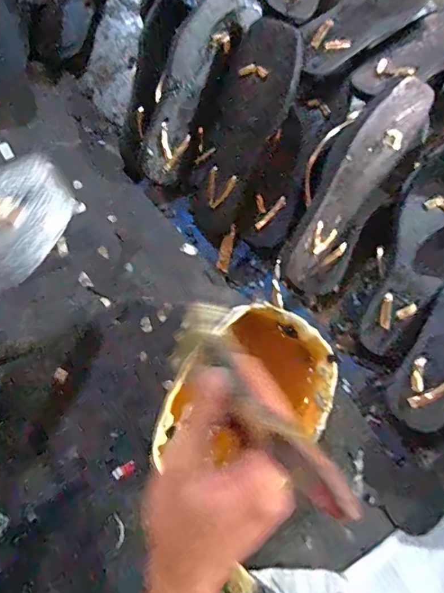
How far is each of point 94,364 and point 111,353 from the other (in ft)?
0.076

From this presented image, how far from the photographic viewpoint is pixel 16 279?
35.7 cm

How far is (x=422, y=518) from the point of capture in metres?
0.518

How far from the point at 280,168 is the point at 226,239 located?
0.107 metres

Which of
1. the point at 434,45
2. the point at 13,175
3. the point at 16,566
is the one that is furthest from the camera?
the point at 434,45

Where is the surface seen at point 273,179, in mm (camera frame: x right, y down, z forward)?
(62, -145, 517)

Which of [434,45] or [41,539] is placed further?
[434,45]

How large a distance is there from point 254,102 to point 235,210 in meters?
0.129

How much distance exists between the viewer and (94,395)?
50.0 centimetres

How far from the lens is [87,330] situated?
501mm

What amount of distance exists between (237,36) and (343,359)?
39.9 centimetres

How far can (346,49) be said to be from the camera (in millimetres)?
484

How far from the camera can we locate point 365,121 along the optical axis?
0.428 m

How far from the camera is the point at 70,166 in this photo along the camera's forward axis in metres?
0.522

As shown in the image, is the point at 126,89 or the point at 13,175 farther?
the point at 126,89

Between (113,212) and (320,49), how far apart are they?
312mm

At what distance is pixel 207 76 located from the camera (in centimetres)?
47.6

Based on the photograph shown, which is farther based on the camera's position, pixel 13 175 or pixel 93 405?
pixel 93 405

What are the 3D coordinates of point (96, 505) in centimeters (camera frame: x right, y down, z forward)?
(-13.6, 21.7, 47.6)

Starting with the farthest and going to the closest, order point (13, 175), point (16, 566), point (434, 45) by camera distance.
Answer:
point (434, 45), point (16, 566), point (13, 175)

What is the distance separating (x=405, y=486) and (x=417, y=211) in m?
0.303

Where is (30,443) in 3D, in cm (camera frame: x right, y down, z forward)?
(-21.2, 15.8, 47.6)

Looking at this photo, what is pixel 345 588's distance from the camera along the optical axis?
482 mm
